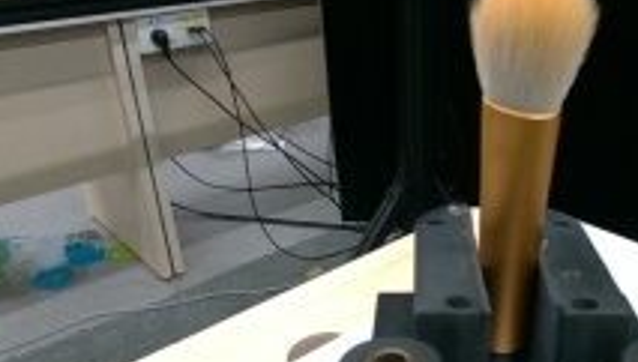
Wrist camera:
**Question:** What distance separates the surface at (82, 139) from the camera? Roughly is fine.
**Answer:** 1.4m.

**Question:** Next, the distance between the surface at (19, 79) and the surface at (19, 222). Roughly is fine.
**Answer:** 0.8m.

**Question:** Which lies at the greater depth: the surface at (19, 79) or the surface at (510, 172)?
**Answer:** The surface at (19, 79).

**Question:** How much is the distance from the surface at (510, 172) to the surface at (40, 67)? Roughly is fine.
**Answer:** 1.3m.

**Question:** Which is the far one, the surface at (40, 67) or the surface at (19, 222)?
**Answer:** The surface at (19, 222).

**Question:** Please estimate how far the surface at (175, 64) lies from the surface at (82, 139). Roughly is fine.
**Answer:** 0.2m.

**Question:** The surface at (88, 109): less than 0.9m from camera? Yes or no?
**Answer:** No.

**Question:** Estimate the camera's range to the surface at (175, 64). Roughly is fine.
**Answer:** 1.4m.

